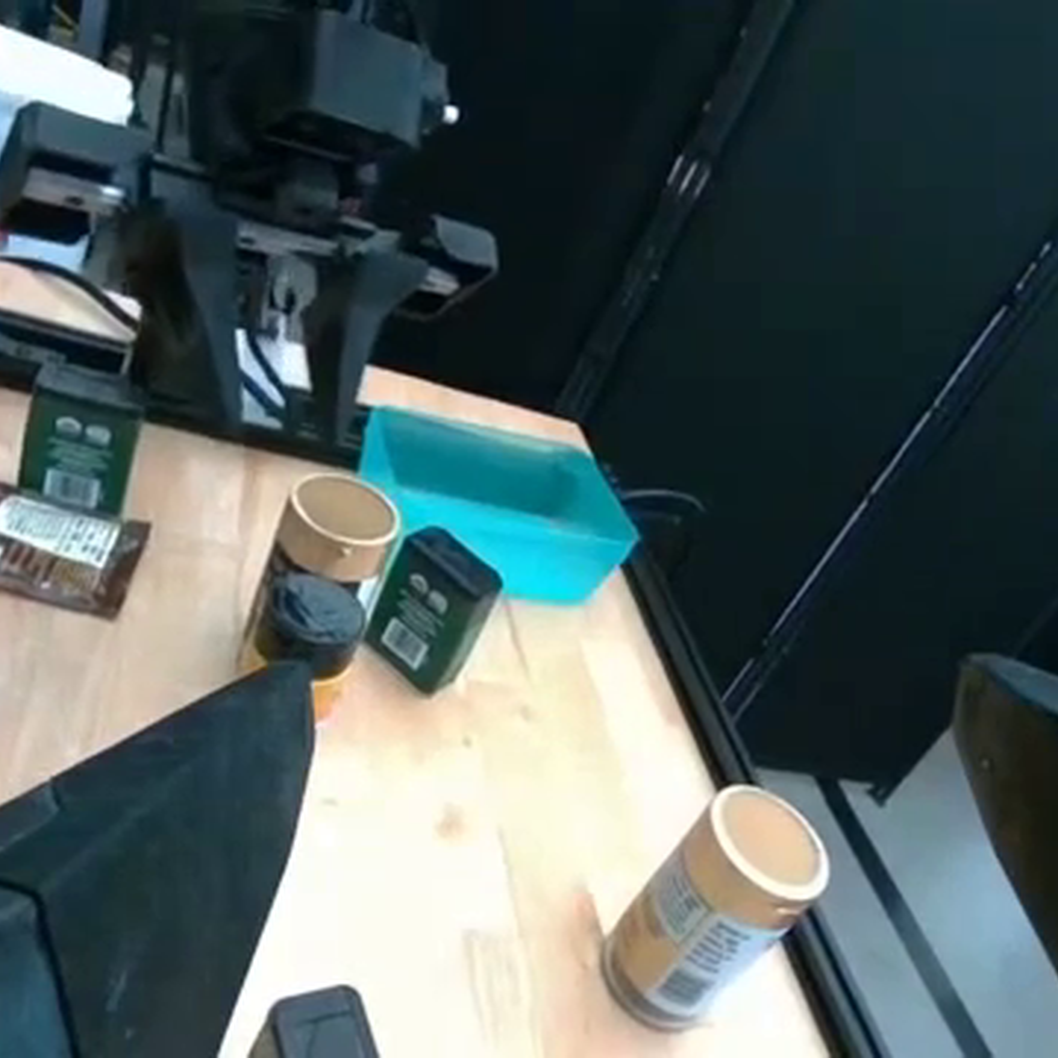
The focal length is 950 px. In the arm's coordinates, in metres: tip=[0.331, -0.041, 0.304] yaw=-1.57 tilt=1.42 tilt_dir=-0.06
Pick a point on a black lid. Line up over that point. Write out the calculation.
Black lid: at (307, 624)
Going straight down, the gripper lands: below the picture
Offset right in the picture ≈ -0.039 m
Offset up in the picture ≈ 0.242 m
Picture right, in the arm's axes = (cos(yaw), sin(yaw)) = (cos(-1.57), sin(-1.57)) = (0.001, -1.000)
Picture up, in the arm's axes = (-sin(yaw), cos(yaw)) = (1.000, 0.001)
Move = offset right × picture right + offset up × picture up = -0.039 × (0.001, -1.000) + 0.242 × (1.000, 0.001) = (0.242, 0.039) m
Goal = tip + move = (0.331, -0.041) + (0.242, 0.039) = (0.573, -0.002) m
Length of the move = √(0.242² + 0.039²) = 0.245 m
Lined up already (within 0.02 m)? 0.245 ≥ 0.02, so no
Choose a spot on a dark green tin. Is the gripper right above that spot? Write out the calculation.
Dark green tin: at (442, 601)
Going straight down, the gripper lands: below the picture
Offset right in the picture ≈ 0.026 m
Offset up in the picture ≈ 0.359 m
Picture right, in the arm's axes = (cos(yaw), sin(yaw)) = (cos(-1.57), sin(-1.57)) = (0.001, -1.000)
Picture up, in the arm's axes = (-sin(yaw), cos(yaw)) = (1.000, 0.001)
Move = offset right × picture right + offset up × picture up = 0.026 × (0.001, -1.000) + 0.359 × (1.000, 0.001) = (0.359, -0.026) m
Goal = tip + move = (0.331, -0.041) + (0.359, -0.026) = (0.690, -0.067) m
Length of the move = √(0.359² + (-0.026)²) = 0.360 m
Lined up (within 0.02 m)? 0.360 ≥ 0.02, so no
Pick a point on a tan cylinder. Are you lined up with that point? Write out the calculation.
Tan cylinder: at (336, 530)
Going straight down, the gripper lands: below the picture
Offset right in the picture ≈ -0.041 m
Offset up in the picture ≈ 0.337 m
Picture right, in the arm's axes = (cos(yaw), sin(yaw)) = (cos(-1.57), sin(-1.57)) = (0.001, -1.000)
Picture up, in the arm's axes = (-sin(yaw), cos(yaw)) = (1.000, 0.001)
Move = offset right × picture right + offset up × picture up = -0.041 × (0.001, -1.000) + 0.337 × (1.000, 0.001) = (0.337, 0.041) m
Goal = tip + move = (0.331, -0.041) + (0.337, 0.041) = (0.668, 0.000) m
Length of the move = √(0.337² + 0.041²) = 0.339 m
Lined up (within 0.02 m)? 0.339 ≥ 0.02, so no
